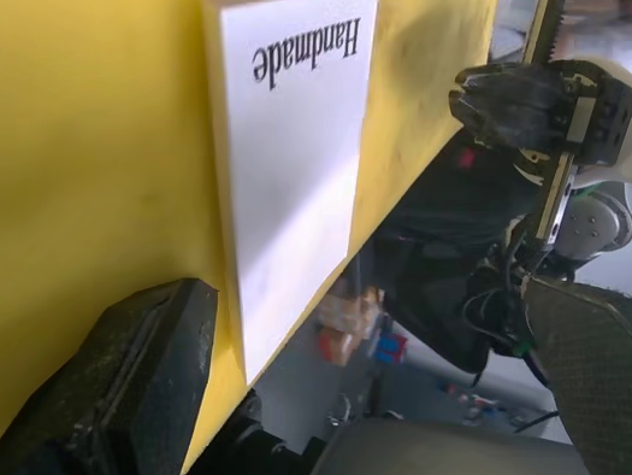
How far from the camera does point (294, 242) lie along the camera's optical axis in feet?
0.389

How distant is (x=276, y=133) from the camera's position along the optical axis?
3.58 inches

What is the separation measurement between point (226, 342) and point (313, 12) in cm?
8.2

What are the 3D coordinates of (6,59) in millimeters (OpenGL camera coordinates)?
(-36, 21, -55)

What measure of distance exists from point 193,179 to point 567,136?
0.177 m

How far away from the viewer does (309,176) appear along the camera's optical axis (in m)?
0.113

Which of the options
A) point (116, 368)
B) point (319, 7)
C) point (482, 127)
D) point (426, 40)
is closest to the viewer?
point (116, 368)

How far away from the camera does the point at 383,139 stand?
0.663ft

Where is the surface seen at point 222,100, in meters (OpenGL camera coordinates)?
(-0.015, 0.021, -0.075)

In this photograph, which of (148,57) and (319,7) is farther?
(319,7)

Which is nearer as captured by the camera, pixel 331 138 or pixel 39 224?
pixel 39 224

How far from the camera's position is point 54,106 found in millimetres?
62

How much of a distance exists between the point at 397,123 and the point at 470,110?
2.09 inches

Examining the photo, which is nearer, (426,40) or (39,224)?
(39,224)

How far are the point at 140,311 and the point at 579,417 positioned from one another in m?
0.075

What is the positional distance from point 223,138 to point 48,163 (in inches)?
1.04

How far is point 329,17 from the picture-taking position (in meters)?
0.098

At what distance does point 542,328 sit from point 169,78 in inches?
3.24

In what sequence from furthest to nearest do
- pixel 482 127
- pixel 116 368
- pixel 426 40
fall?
pixel 426 40 > pixel 482 127 > pixel 116 368

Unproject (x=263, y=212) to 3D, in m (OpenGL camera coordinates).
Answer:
(-0.011, 0.005, -0.097)

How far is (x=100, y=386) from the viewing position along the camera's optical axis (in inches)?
2.41

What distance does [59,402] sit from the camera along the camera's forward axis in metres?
0.060

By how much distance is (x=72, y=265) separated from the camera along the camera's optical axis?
70mm
